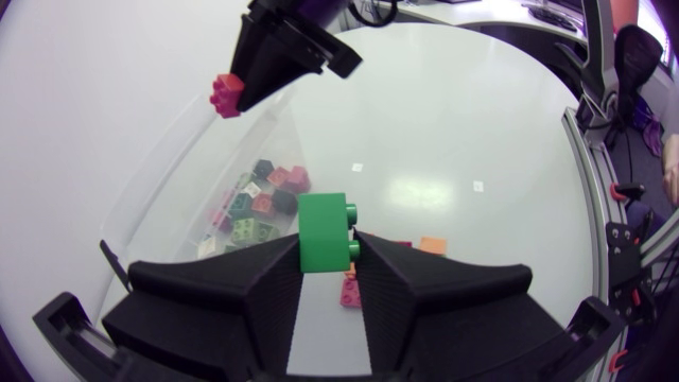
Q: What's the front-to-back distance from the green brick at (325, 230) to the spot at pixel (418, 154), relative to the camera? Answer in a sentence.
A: The depth of the spot at pixel (418, 154) minus the depth of the green brick at (325, 230) comes out to 11.3 in.
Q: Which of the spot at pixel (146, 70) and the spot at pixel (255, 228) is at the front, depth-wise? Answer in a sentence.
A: Between the spot at pixel (255, 228) and the spot at pixel (146, 70), the nearer to the camera turns out to be the spot at pixel (255, 228).
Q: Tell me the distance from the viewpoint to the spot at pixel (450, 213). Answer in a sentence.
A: Judging by eye, the spot at pixel (450, 213) is 11.7 in from the camera.
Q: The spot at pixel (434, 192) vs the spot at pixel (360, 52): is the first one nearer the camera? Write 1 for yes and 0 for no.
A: 1
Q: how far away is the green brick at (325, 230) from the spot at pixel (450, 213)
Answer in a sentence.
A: Between the spot at pixel (450, 213) and the green brick at (325, 230), the distance is 10.6 in.
